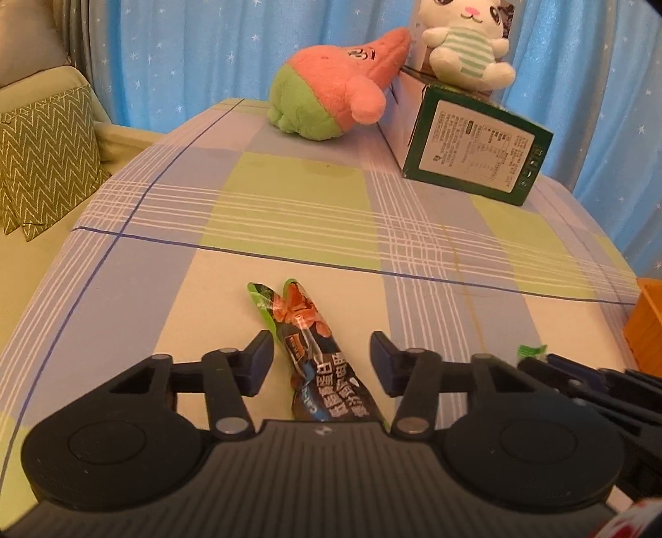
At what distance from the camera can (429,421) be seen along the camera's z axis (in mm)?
61

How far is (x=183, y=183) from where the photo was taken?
29.0 centimetres

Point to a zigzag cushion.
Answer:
[41, 157]

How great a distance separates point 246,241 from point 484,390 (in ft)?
0.69

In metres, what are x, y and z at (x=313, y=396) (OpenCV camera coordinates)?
(-0.005, 0.068, 0.146)

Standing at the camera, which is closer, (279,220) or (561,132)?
(279,220)

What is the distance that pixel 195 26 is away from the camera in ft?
2.13

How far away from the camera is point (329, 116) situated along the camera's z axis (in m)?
0.37

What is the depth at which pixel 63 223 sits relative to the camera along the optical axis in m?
0.67

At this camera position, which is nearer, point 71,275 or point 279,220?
point 71,275

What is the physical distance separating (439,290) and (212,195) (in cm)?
22.2

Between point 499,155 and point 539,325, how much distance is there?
0.756 feet

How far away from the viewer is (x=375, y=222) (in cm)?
28.9

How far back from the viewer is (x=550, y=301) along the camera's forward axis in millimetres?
252

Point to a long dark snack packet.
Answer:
(318, 364)

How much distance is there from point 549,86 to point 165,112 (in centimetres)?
116.1

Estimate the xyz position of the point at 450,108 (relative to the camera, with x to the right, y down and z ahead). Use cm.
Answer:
(14.9, -18.0, 30.8)

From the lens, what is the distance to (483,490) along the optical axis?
0.124 feet

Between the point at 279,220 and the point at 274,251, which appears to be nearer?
the point at 274,251
